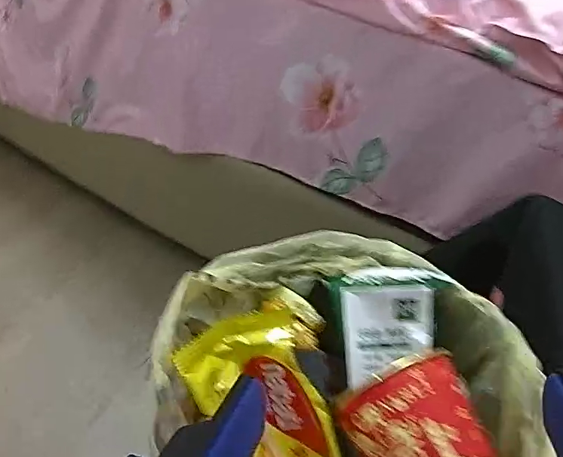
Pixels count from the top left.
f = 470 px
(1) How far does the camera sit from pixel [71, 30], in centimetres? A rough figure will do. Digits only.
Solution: 79
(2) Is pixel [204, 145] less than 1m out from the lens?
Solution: yes
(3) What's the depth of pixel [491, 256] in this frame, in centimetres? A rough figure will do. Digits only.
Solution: 42
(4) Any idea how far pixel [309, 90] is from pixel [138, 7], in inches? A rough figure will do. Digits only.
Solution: 14
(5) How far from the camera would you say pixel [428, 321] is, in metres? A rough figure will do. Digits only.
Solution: 0.27
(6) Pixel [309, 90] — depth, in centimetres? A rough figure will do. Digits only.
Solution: 62
